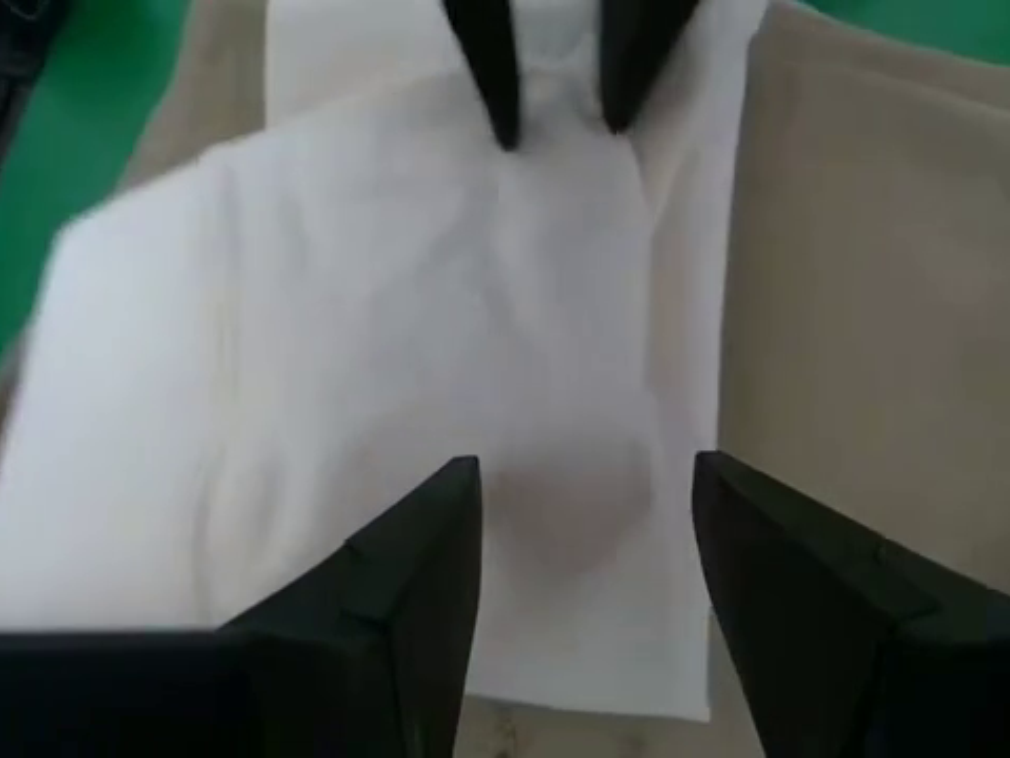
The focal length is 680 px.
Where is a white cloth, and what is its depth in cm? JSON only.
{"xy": [381, 297], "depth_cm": 14.0}
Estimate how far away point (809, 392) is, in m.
0.137
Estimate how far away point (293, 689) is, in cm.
3.9
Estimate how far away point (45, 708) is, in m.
0.035
